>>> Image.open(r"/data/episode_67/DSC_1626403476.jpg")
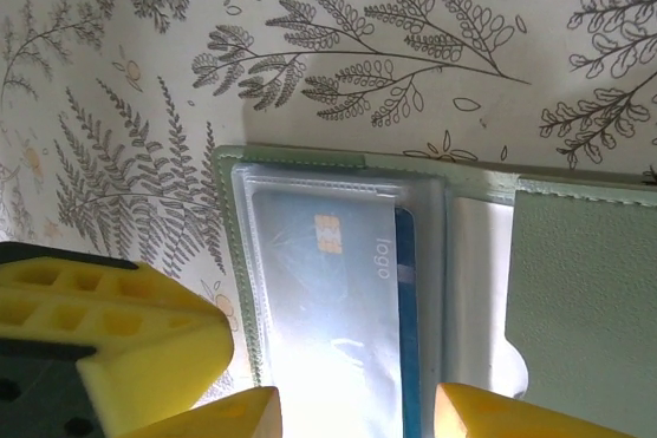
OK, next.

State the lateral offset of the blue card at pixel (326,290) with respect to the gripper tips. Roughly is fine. 0.01 m to the left, more or less.
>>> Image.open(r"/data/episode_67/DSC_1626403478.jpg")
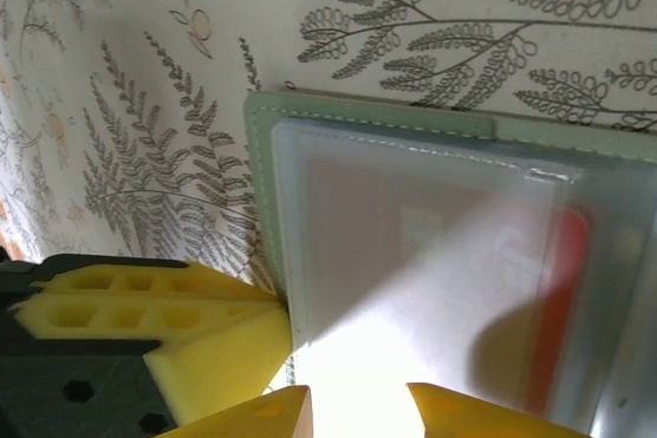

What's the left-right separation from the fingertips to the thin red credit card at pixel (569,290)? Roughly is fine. Something like 0.03 m to the right.
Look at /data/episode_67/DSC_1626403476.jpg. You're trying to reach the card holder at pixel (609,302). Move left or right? Should be right.
